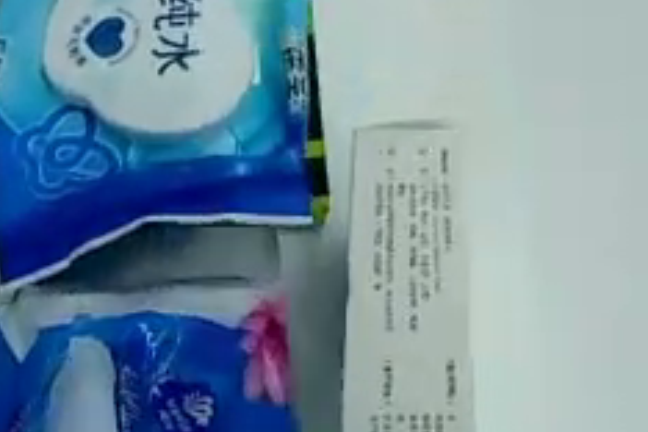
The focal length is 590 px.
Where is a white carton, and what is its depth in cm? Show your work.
Pixel: (408, 358)
Edge pixels: (343, 370), (468, 372)
Span in pixels = √((468 - 343)² + (372 - 370)²) = 125 px
True span ≈ 2.7 cm
Depth = focal length · true span / span in pixels = 590 · 2.7 / 125 = 12.7 cm
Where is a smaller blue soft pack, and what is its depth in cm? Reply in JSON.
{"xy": [148, 81], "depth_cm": 16.4}
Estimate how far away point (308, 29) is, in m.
0.189
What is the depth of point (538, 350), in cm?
20.4
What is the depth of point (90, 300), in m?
0.138
